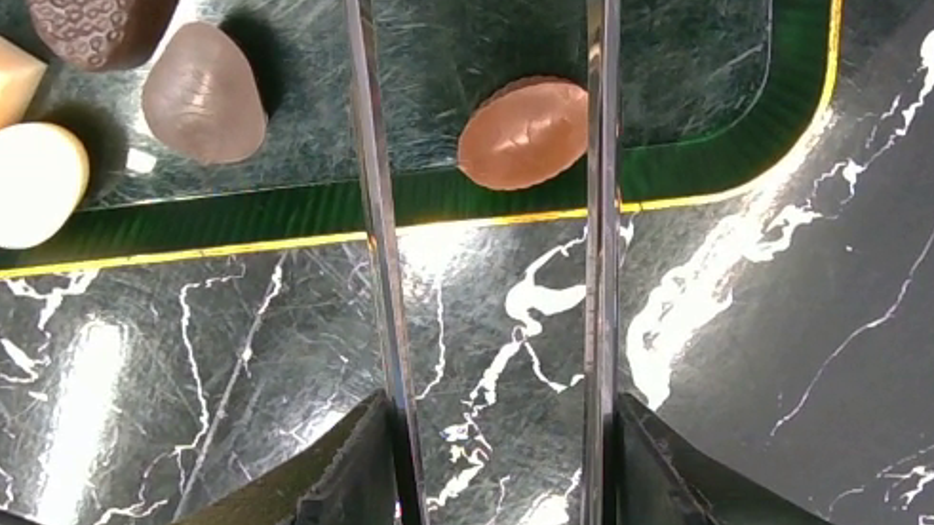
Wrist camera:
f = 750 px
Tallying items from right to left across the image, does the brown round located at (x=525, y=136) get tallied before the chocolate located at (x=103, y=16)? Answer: Yes
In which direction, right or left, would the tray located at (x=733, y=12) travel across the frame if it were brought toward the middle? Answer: Left
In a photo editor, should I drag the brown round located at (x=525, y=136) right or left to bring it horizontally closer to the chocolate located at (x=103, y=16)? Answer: Left
